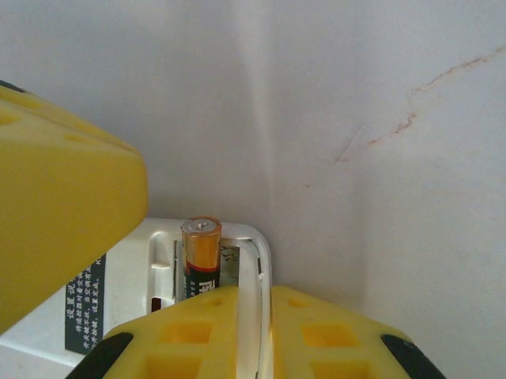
Input: If the big blurred yellow block located at (x=63, y=213) is ranked as less distant from the camera than the remote control located at (x=118, y=292), is that ranking wrong or correct?
Output: correct
Input: If the arm reached for the image centre instead of the big blurred yellow block located at (x=63, y=213), which way would it be off from the big blurred yellow block located at (x=63, y=213), right or left?
Output: right
Input: With only the camera's flash lighting them and equally reflective surfaces, which should I tell someone will look dimmer, the remote control located at (x=118, y=292) or the big blurred yellow block located at (x=63, y=213)?
Output: the remote control
Input: Mirror this picture across its vertical midline: is the remote control located at (x=118, y=292) now right or left of centre?
Output: right
